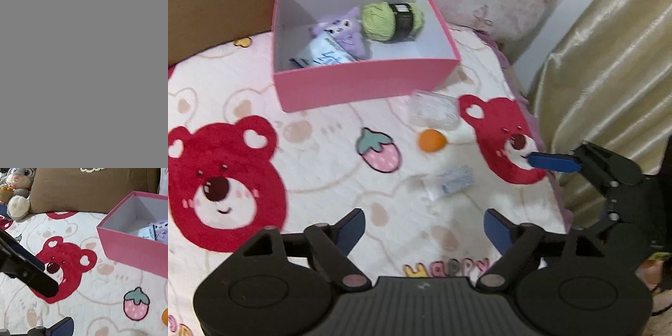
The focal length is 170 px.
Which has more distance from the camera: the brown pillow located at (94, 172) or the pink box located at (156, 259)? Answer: the brown pillow
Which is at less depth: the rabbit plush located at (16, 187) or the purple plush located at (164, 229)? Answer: the purple plush
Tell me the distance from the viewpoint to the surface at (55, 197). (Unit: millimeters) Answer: 703mm
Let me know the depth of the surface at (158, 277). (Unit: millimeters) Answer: 375mm
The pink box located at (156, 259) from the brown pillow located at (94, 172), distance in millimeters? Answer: 378mm
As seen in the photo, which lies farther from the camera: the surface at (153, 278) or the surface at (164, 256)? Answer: the surface at (153, 278)
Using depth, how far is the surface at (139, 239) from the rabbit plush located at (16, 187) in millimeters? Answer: 744mm
